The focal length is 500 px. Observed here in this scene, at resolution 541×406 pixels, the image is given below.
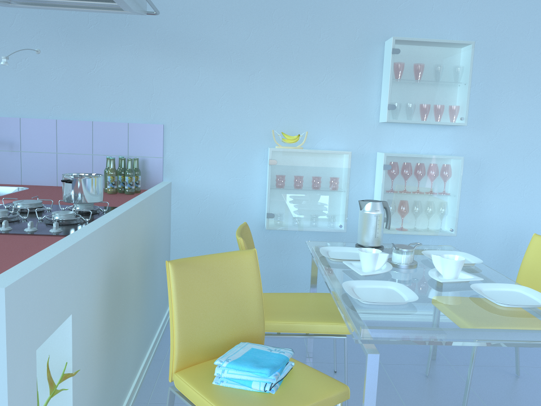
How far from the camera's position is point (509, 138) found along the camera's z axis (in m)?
2.92

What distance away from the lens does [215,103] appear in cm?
282

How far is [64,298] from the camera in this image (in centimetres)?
124

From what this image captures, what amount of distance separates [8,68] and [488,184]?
280 centimetres

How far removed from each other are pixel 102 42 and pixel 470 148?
2.17 metres

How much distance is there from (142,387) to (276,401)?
3.29 feet

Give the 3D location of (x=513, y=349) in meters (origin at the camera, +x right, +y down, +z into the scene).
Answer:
(1.32, 0.79, 2.71)

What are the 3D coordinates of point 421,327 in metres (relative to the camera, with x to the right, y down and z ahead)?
(0.42, 0.34, 1.38)

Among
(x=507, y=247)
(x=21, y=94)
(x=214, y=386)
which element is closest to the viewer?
(x=214, y=386)

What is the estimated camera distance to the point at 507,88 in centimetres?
288

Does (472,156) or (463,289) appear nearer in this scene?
(463,289)

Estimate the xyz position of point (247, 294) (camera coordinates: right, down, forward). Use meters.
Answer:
(-0.08, 0.31, 1.70)

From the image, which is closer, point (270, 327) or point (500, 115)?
point (270, 327)

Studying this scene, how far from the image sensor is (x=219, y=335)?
163cm

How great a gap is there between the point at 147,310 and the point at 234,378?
0.98m

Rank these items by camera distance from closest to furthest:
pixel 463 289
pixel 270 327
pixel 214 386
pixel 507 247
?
pixel 214 386 → pixel 463 289 → pixel 270 327 → pixel 507 247

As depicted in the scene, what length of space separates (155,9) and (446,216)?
1.86 metres

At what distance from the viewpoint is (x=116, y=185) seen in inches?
103

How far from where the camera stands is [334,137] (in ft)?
9.44

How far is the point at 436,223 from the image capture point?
2809mm

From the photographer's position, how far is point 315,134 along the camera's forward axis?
287 cm

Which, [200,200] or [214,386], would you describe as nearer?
[214,386]

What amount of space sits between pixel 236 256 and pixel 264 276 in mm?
1301
